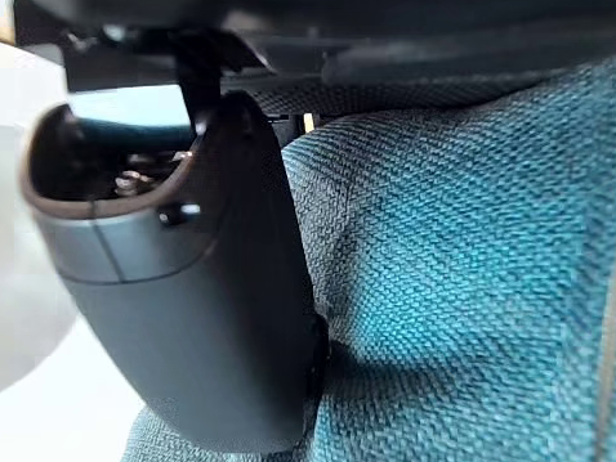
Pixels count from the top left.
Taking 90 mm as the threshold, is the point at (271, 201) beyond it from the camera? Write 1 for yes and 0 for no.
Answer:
0
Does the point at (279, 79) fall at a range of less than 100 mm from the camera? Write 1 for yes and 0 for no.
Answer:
1
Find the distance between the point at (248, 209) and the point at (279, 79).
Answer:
That's roughly 29 mm.
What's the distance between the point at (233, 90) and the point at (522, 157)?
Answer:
It's about 56 mm.
